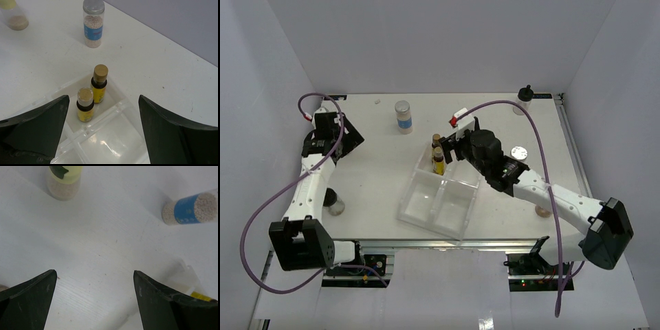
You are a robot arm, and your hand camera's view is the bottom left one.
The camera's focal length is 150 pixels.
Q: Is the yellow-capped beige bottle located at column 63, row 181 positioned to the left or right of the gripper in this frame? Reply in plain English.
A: To grasp the yellow-capped beige bottle located at column 63, row 181, the jaws have to slide left.
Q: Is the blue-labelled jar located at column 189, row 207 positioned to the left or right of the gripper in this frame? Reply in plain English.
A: To grasp the blue-labelled jar located at column 189, row 207, the jaws have to slide right.
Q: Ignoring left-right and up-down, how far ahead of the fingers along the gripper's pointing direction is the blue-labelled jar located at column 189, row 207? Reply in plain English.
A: The approach-axis offset between the TCP and the blue-labelled jar located at column 189, row 207 is 17.7 centimeters.
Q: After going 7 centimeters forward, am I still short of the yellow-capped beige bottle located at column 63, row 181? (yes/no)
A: Yes
